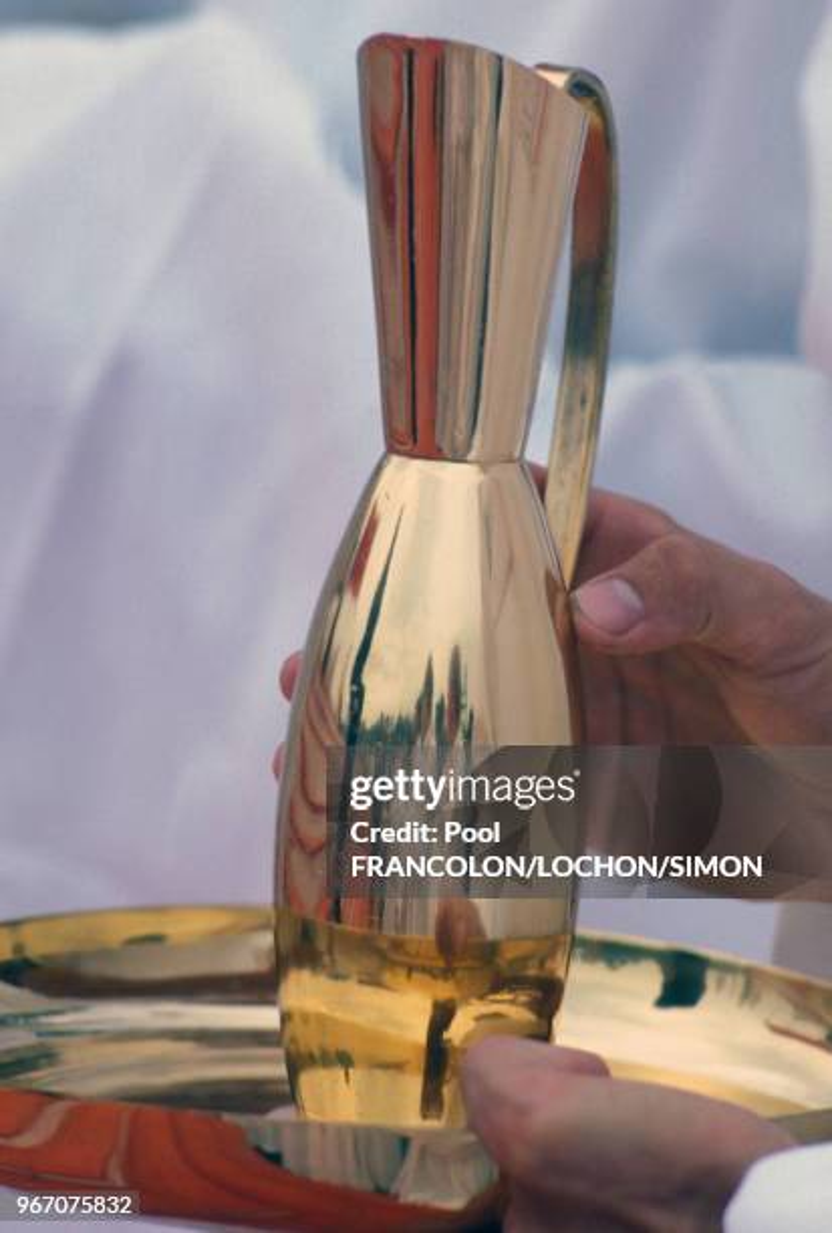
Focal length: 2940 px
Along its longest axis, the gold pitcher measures 0.242 metres.
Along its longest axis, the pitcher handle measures 0.126 metres.
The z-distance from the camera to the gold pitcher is 0.664 metres.
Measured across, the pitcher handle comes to 0.010 metres.
